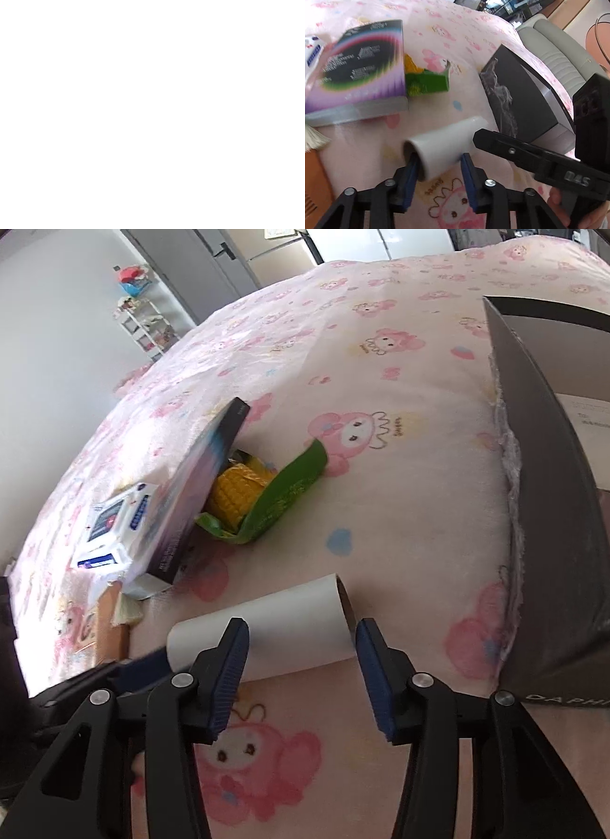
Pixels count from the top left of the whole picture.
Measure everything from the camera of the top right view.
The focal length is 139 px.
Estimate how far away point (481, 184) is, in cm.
8.1
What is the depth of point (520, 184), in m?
0.197
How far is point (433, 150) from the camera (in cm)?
11.5
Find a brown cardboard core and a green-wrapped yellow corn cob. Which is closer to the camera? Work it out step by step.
Brown cardboard core: pixel (440, 148), depth ≈ 11.9 cm
Green-wrapped yellow corn cob: pixel (424, 78), depth ≈ 16.3 cm
Depths: 11.9 < 16.3
Closer to the camera: brown cardboard core
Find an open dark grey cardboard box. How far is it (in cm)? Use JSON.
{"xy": [518, 93], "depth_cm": 21.5}
